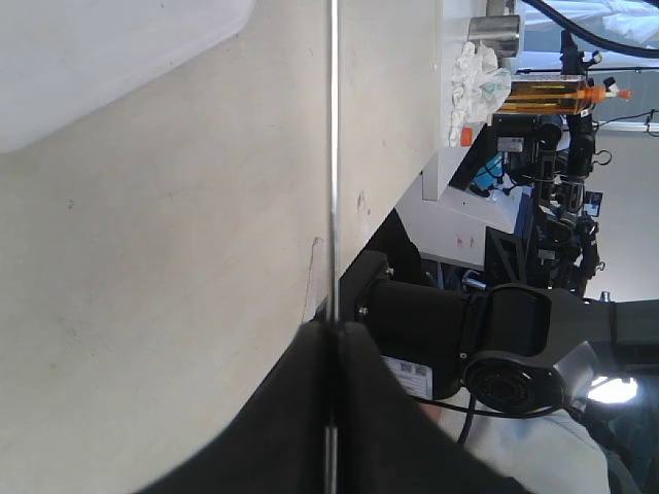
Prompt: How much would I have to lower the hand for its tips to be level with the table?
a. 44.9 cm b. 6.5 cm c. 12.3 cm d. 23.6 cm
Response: c

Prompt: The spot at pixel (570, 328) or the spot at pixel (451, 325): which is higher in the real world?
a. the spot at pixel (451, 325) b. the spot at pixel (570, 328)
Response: b

